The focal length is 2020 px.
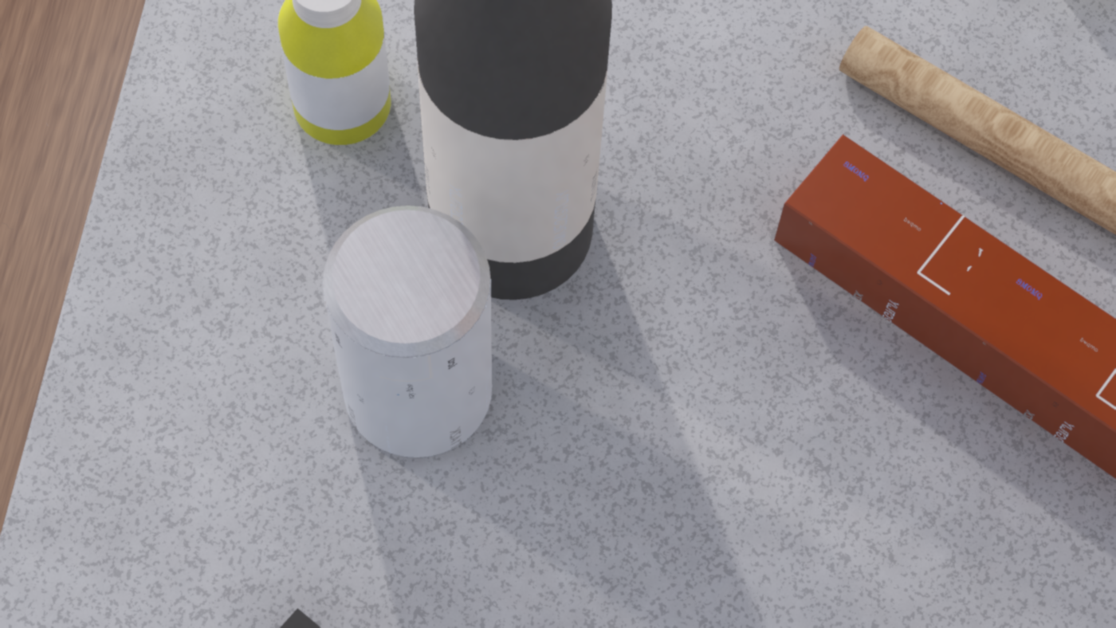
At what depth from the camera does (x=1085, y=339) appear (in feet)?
2.89

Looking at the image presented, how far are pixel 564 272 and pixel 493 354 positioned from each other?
0.162ft

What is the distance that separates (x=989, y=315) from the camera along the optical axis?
885mm

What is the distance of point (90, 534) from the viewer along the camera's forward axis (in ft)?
2.87

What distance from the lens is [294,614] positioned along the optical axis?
0.84m

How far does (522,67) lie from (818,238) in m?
0.22

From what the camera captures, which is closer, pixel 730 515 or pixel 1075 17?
pixel 730 515

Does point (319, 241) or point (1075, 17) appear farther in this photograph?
point (1075, 17)

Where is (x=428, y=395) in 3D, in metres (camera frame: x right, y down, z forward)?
(-0.053, 0.033, 0.824)

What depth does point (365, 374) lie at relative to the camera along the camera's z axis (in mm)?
813

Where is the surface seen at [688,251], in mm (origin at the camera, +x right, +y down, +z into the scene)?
(60, -29, 938)

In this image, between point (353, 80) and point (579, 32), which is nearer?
point (579, 32)

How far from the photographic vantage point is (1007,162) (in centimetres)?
94.4

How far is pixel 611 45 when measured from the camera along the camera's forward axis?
0.98 m

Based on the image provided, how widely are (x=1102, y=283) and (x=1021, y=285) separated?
0.216ft

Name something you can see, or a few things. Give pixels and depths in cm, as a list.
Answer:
- can [411, 329]: 78.5 cm

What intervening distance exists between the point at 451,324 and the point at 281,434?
0.14 meters

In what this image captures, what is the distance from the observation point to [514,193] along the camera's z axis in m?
0.83
